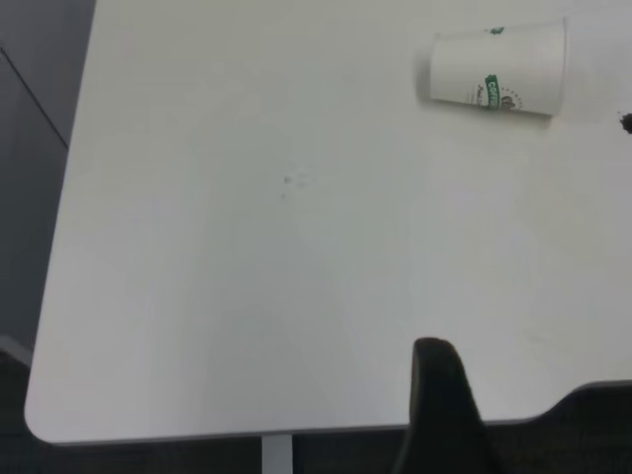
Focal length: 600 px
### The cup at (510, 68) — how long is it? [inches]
4.6

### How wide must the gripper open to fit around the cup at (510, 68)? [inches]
2.9

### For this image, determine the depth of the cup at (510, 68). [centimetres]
55.5

